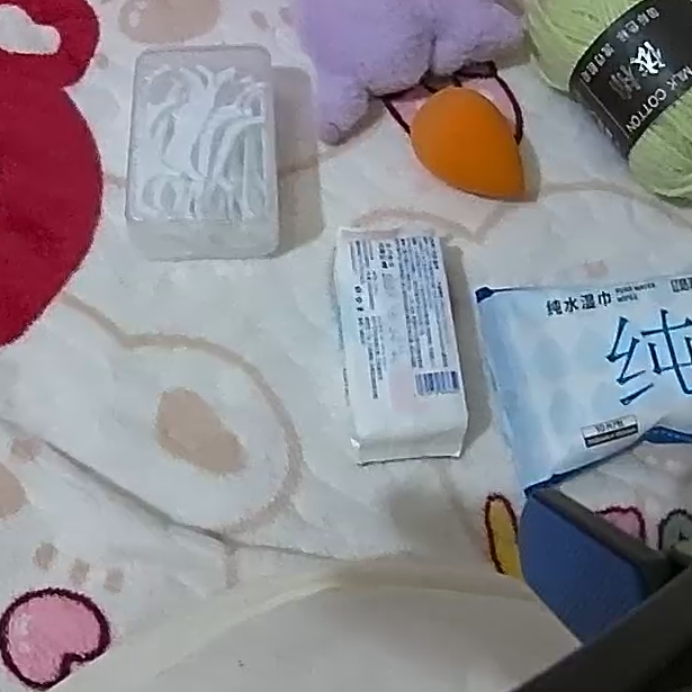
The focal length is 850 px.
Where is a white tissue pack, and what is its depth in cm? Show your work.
Location: (401, 347)
Endpoints: (387, 230), (413, 458)
Apparent size = sqrt((413 - 387)^2 + (458 - 230)^2) = 229 px
True size ≈ 8.9 cm
Distance = focal length * true size / apparent size = 850 * 8.9 / 229 = 33.0 cm
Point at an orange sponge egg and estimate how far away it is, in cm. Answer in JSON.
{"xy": [472, 144], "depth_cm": 33.3}
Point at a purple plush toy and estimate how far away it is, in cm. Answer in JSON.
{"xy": [387, 29], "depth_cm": 35.0}
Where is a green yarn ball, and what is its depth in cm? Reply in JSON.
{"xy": [652, 78], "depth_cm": 31.3}
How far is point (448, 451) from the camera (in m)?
0.308
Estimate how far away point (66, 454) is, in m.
0.315
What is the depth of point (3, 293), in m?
0.341
